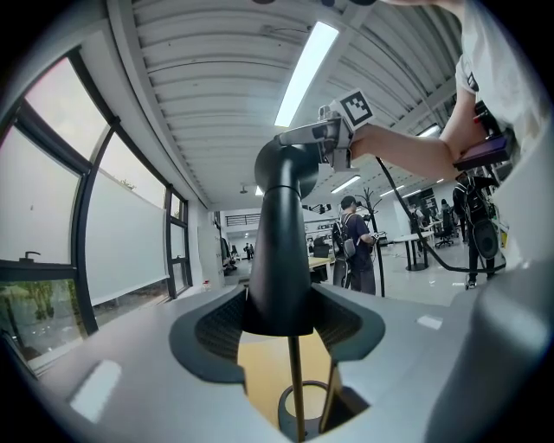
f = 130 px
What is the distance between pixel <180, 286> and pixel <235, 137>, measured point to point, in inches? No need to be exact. Somewhere around 125 inches.
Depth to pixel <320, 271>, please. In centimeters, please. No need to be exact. It's 238 centimeters away.
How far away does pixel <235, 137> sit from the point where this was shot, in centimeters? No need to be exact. Looks like 185 centimeters.
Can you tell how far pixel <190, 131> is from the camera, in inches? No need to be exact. I'd say 59 inches.
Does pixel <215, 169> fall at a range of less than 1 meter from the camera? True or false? false
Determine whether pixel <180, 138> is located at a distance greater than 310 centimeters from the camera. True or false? false
